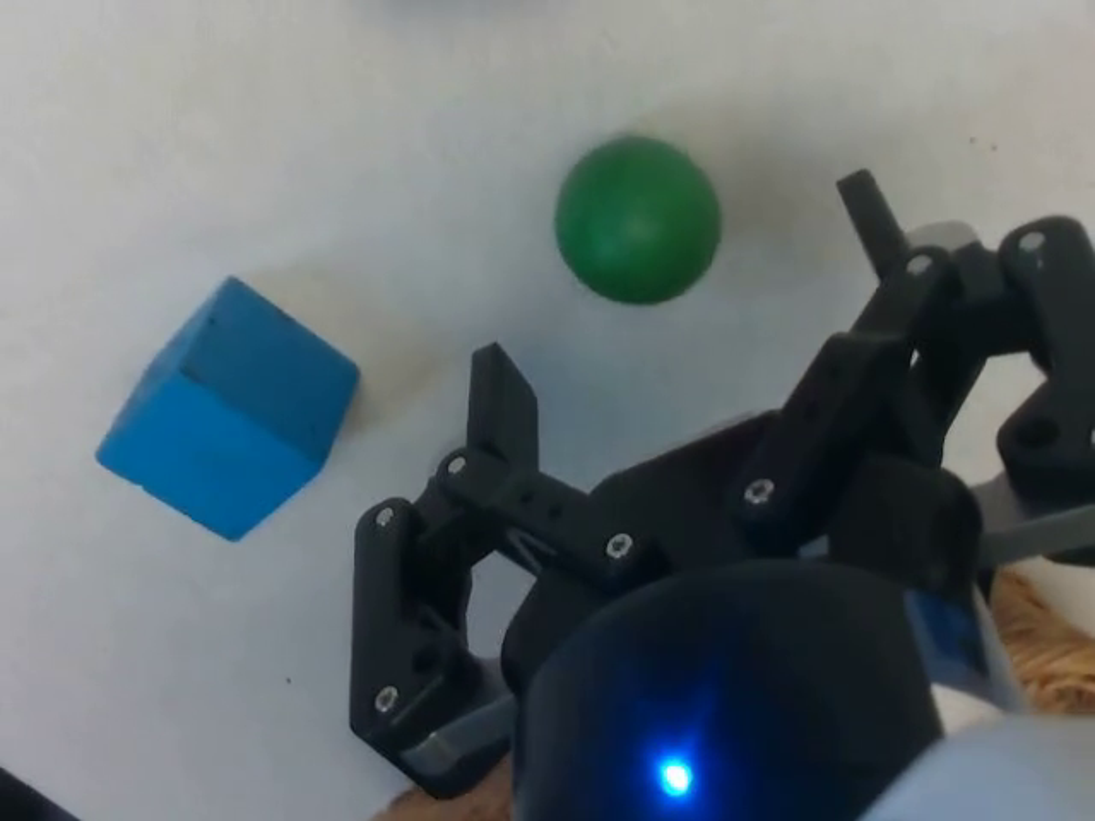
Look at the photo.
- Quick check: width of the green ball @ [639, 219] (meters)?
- approximately 0.042 meters
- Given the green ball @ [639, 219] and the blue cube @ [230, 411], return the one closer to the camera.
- the green ball
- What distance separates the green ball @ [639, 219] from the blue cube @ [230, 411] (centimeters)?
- approximately 12.6 centimeters
